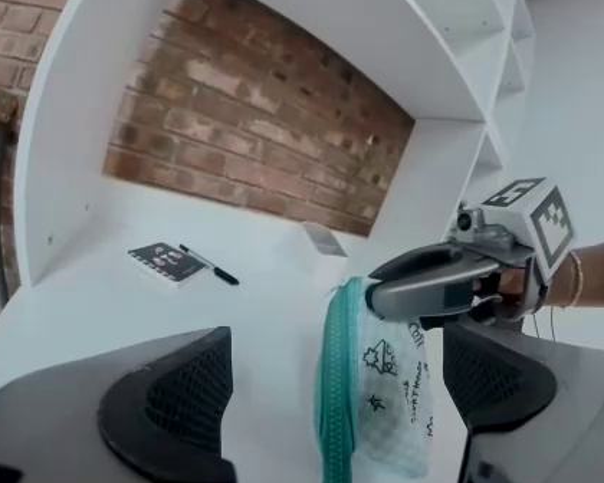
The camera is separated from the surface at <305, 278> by 457 millimeters.
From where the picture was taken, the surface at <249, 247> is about 489 millimeters away.
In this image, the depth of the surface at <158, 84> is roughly 349 millimeters.
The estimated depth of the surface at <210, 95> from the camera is 404 millimeters.
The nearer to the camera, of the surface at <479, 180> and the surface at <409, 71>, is the surface at <409, 71>.
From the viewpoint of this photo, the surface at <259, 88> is 437 millimeters away.
